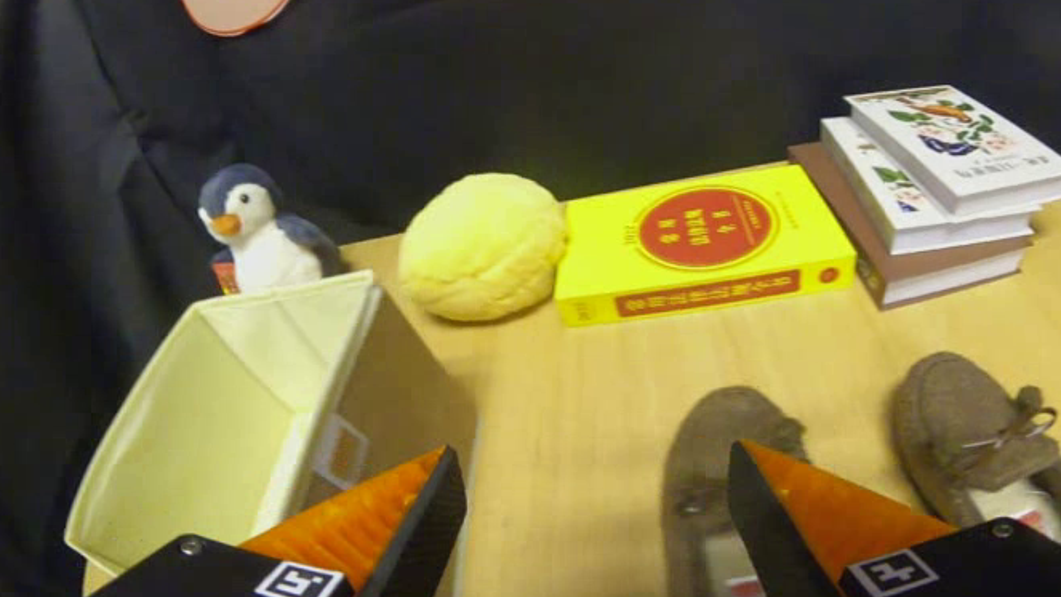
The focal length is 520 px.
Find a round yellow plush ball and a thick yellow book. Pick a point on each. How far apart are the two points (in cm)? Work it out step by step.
Round yellow plush ball: at (482, 242), depth: about 44.1 cm
Thick yellow book: at (730, 239), depth: about 47.2 cm
Offset across the image: about 22.1 cm
Depth offset = 47.2 - 44.1 = 3.1 cm
Straight-line distance = sqrt(offset across the image^2 + depth offset^2) = sqrt(22.1^2 + 3.1^2) = 22.3 cm
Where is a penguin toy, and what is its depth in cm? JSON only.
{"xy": [282, 250], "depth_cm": 53.8}
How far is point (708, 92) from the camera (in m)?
0.634
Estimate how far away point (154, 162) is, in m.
0.727
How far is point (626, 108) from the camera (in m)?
0.653
